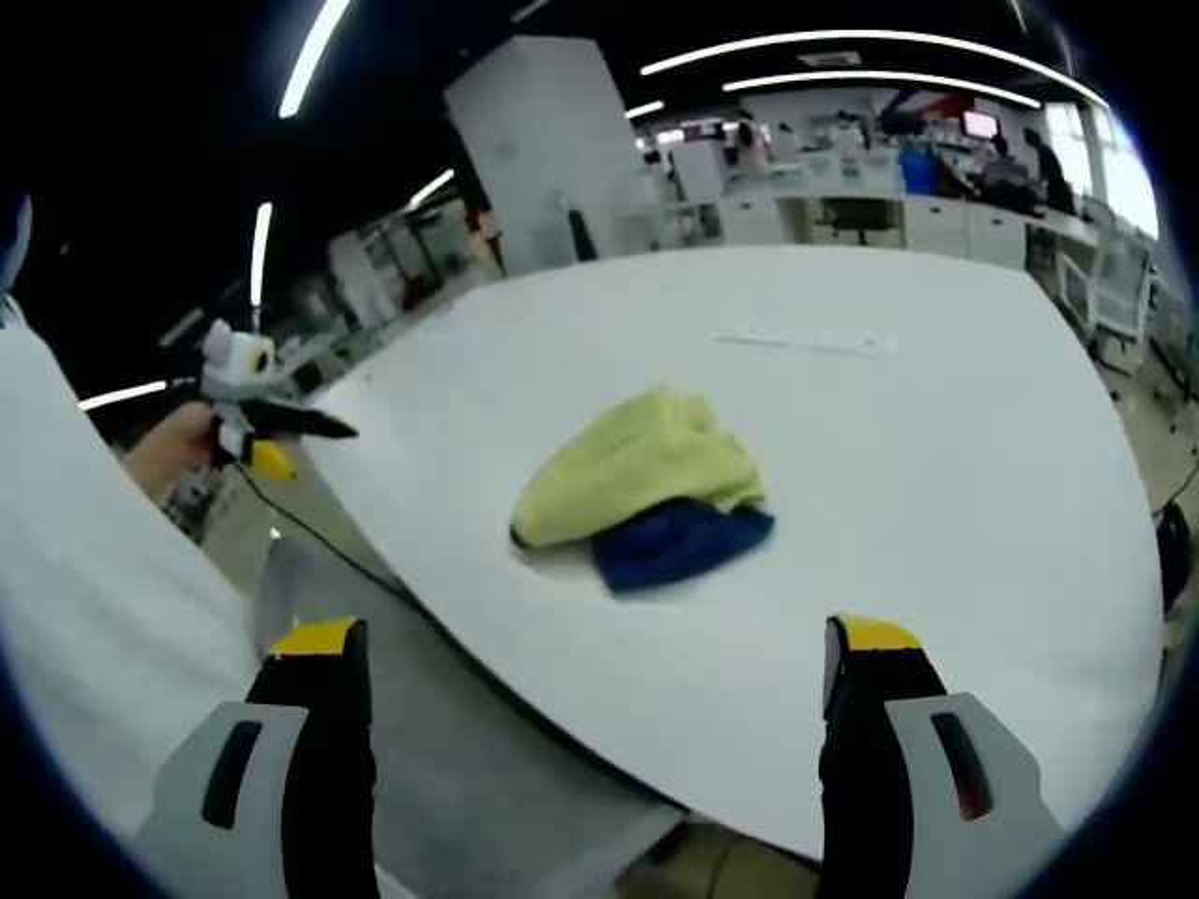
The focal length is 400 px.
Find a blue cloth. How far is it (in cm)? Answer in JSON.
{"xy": [680, 538], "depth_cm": 31.5}
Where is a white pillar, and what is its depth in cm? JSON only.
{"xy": [534, 111], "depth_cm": 221.1}
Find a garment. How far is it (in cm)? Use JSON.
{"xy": [660, 448], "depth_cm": 34.5}
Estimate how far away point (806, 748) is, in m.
0.180
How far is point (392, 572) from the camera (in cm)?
47.0
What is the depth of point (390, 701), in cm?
31.3
